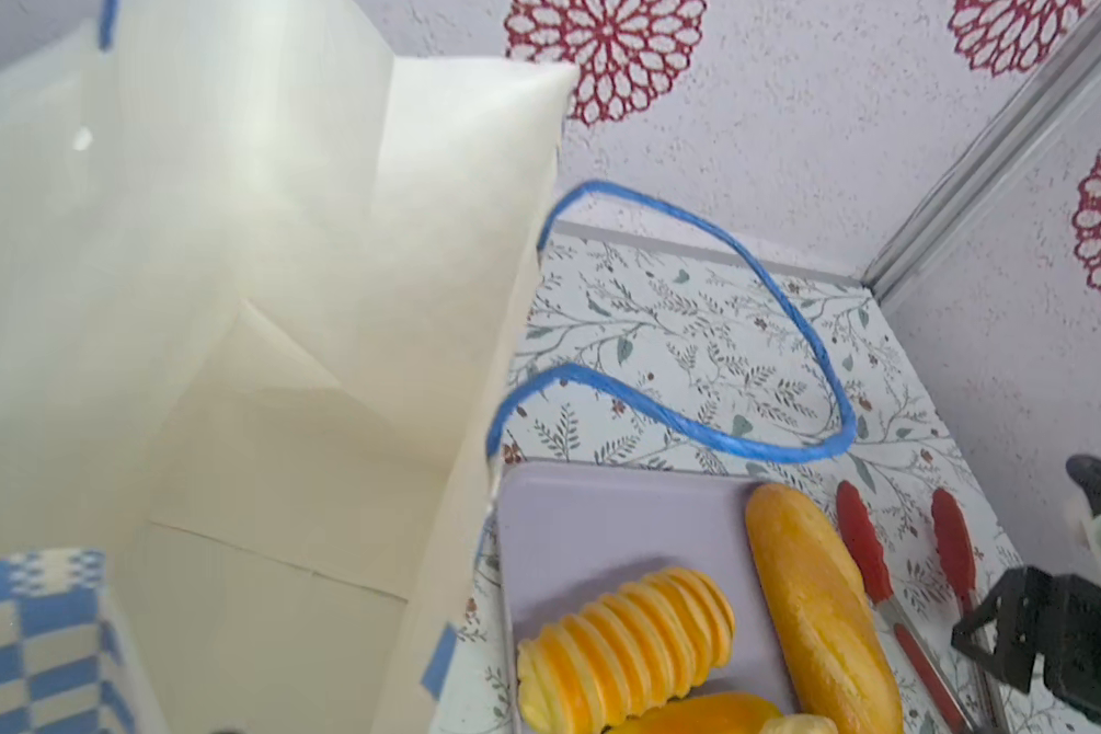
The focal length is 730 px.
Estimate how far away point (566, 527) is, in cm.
49.4
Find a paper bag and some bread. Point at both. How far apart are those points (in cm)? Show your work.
Paper bag: pixel (168, 343), depth ≈ 33.6 cm
Bread: pixel (818, 603), depth ≈ 48.6 cm
Offset in the image plane ≈ 37.3 cm
Depth offset = 48.6 − 33.6 = 15.0 cm
Total distance = √(offset in the image plane² + depth offset²) = √(37.3² + 15.0²) = 40.2 cm
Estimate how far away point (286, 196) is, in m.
0.348
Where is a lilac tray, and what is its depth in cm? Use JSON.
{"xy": [592, 526], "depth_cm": 50.3}
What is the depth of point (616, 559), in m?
0.495
